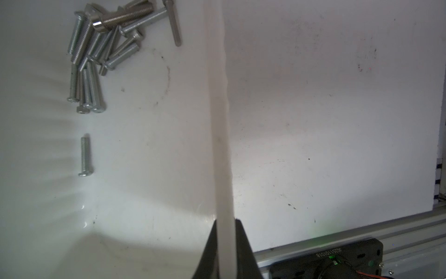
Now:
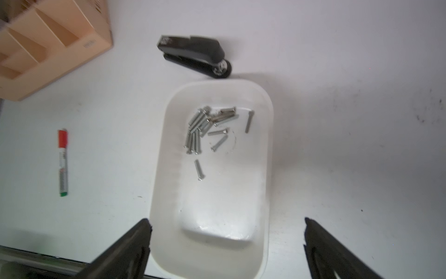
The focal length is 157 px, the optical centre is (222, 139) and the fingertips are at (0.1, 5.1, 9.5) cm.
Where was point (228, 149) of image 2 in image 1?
[158, 95]
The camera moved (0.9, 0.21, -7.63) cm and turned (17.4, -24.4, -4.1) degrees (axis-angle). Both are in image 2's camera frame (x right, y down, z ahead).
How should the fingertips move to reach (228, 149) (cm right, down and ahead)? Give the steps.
Same point in image 1: (158, 95)
Lens distortion: small
Corrected for the turn = (158, 95) rotated by (-17.4, 24.4, 4.1) degrees = (231, 144)
Disparity in y = 144 - 149 = -5 px, too small to triangulate
Depth by eye ≈ 26.7 cm
Right of the camera ≈ 0.9 cm
Down from the camera ≈ 1.6 cm
Offset = (right, down, depth) - fingertips = (0.9, 1.6, 26.7) - (0.1, 5.1, 9.5) = (0.8, -3.5, 17.2) cm
Between the fingers? no
